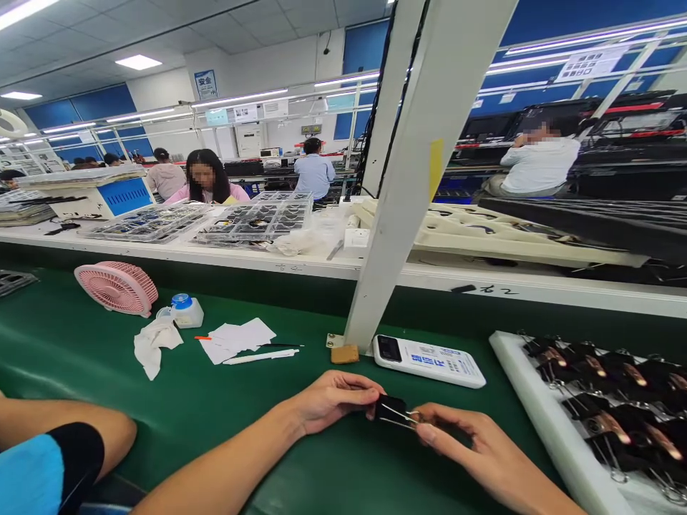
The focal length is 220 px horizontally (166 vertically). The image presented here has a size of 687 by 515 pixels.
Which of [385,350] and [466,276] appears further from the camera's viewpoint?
[385,350]

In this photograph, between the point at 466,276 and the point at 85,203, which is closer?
the point at 466,276

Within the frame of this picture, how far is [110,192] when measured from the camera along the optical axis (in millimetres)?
471

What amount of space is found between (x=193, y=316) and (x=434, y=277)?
45.8 cm

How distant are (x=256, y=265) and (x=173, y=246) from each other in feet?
0.69

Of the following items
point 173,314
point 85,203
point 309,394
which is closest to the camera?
point 309,394

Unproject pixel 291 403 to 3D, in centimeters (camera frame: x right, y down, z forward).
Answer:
(-6.7, 25.7, 29.9)

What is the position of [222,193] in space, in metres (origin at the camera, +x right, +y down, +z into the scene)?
(-0.643, -0.481, 1.100)

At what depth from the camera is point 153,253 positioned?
0.37 metres

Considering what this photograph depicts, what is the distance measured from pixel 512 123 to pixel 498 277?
348.0 cm

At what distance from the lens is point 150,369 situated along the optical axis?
0.33 m

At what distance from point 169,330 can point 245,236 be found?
13.30 inches

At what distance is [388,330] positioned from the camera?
55.9 centimetres

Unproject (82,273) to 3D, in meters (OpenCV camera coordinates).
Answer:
(-0.585, 0.052, 0.341)

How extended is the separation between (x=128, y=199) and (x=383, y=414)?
2.973ft

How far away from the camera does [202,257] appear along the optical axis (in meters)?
0.36

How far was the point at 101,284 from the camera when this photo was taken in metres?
0.36

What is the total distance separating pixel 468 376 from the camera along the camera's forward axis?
460 mm

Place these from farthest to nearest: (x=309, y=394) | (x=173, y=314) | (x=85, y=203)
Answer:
1. (x=85, y=203)
2. (x=173, y=314)
3. (x=309, y=394)

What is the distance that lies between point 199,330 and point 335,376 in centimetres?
31.2

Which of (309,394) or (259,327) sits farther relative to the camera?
(259,327)

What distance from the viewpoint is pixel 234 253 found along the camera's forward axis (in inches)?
14.21

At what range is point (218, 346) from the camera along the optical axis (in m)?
0.41
